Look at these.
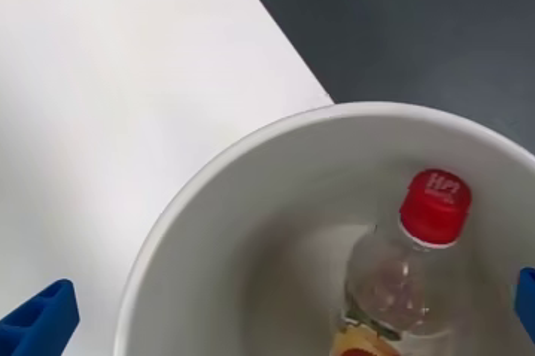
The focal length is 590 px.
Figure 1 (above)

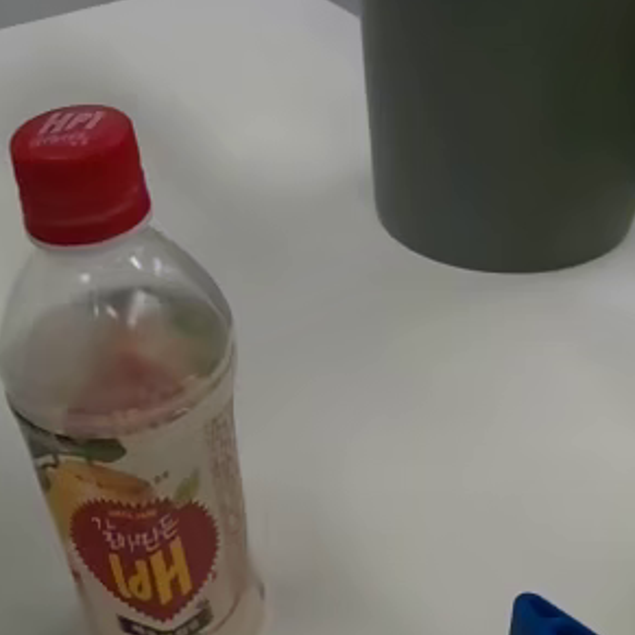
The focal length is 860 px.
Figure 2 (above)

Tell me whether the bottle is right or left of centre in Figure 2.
left
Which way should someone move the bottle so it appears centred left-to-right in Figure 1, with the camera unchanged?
left
